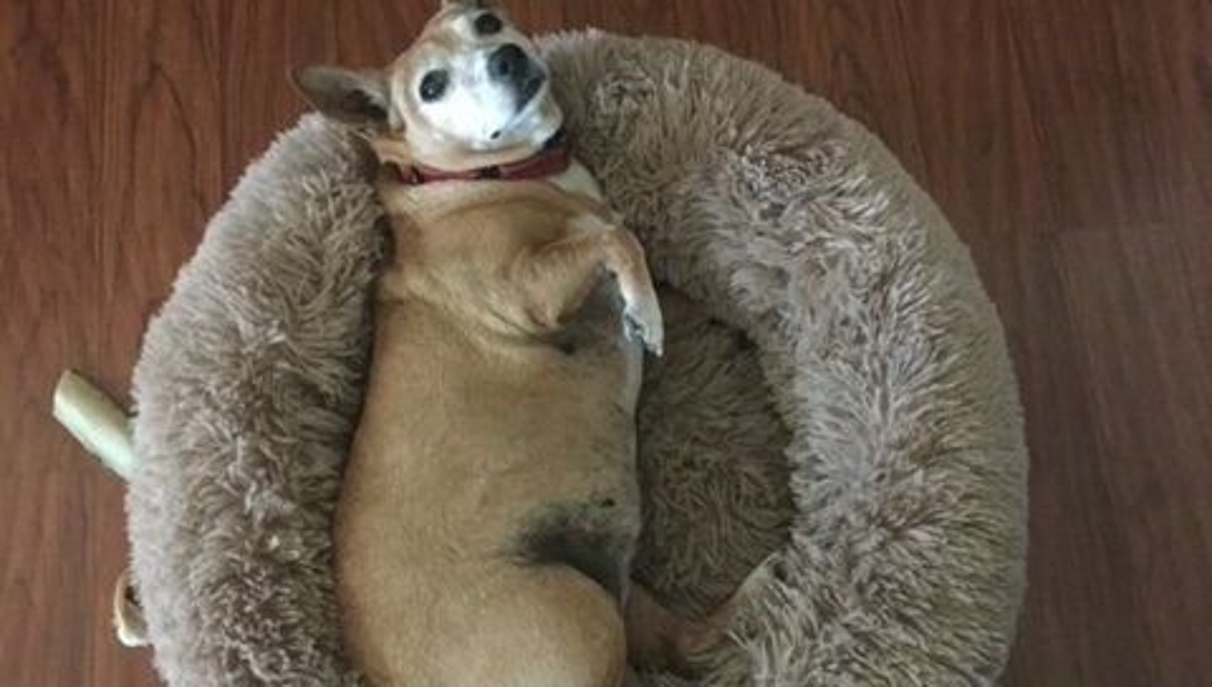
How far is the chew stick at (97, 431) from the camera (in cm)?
188.0
